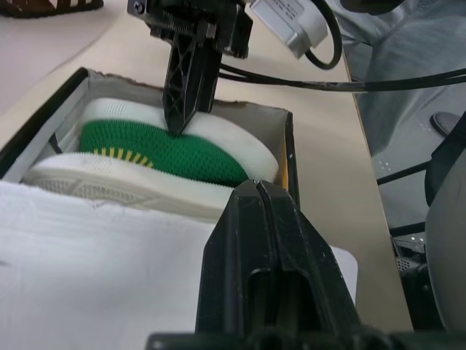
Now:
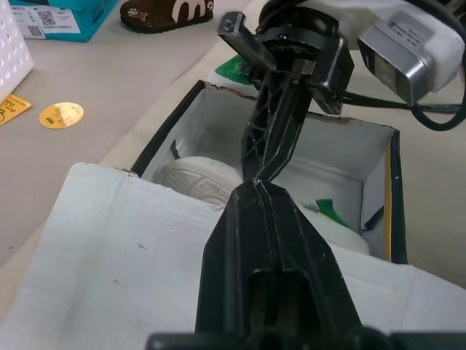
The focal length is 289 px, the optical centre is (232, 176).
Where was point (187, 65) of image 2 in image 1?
[70, 55]
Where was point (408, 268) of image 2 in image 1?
hidden
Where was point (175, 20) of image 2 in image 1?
[54, 5]
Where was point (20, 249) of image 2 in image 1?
out of view
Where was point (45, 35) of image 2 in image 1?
out of view
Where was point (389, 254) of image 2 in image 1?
hidden
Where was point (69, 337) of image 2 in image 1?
out of view
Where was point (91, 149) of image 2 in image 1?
out of view
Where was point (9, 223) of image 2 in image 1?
out of view
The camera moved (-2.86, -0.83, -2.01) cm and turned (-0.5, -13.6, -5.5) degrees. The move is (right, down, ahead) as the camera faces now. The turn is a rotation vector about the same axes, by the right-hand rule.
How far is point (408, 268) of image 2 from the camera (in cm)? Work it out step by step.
In image 1: hidden, so can't triangulate
Depth by eye ≈ 13.5 cm
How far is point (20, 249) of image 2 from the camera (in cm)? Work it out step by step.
In image 1: out of view, so can't triangulate
Depth by eye ≈ 18.6 cm
